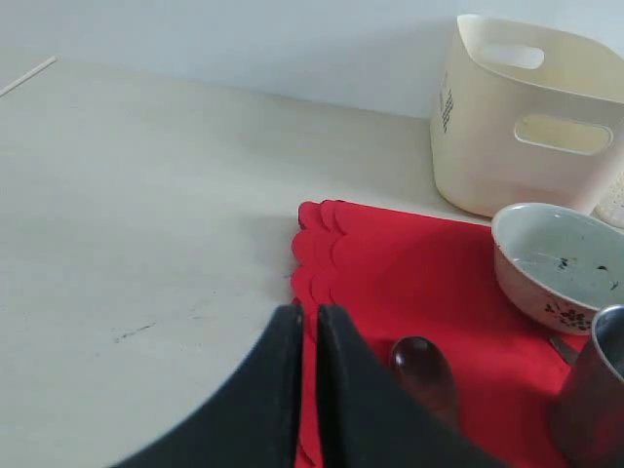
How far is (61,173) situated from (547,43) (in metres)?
0.558

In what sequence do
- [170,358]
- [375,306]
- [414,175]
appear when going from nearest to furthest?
[170,358] < [375,306] < [414,175]

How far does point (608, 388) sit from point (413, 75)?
46.8cm

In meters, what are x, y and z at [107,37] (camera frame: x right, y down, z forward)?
(-0.267, -0.230, 0.639)

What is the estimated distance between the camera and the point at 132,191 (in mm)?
435

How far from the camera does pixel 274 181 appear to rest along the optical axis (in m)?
0.480

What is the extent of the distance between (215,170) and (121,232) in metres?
0.126

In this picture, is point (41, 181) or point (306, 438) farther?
point (41, 181)

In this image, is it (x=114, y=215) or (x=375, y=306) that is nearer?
(x=375, y=306)

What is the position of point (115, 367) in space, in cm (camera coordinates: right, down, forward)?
(-11.7, 9.3, 29.0)

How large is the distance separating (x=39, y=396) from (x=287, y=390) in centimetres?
25.1

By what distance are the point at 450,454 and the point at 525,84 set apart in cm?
37.4

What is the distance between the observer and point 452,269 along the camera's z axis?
15.23 inches

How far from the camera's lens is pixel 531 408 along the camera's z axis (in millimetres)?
293

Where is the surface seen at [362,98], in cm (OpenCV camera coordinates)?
(7.0, -15.4, 65.1)

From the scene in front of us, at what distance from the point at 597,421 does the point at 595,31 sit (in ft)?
1.648

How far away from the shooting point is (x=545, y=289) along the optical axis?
0.316 meters

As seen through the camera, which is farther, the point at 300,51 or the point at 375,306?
the point at 300,51

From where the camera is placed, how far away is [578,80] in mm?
566

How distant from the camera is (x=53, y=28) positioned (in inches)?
25.18

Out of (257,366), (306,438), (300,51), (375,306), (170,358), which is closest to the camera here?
(257,366)

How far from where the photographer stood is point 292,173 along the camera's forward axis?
0.498m

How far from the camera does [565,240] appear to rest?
40.6 cm
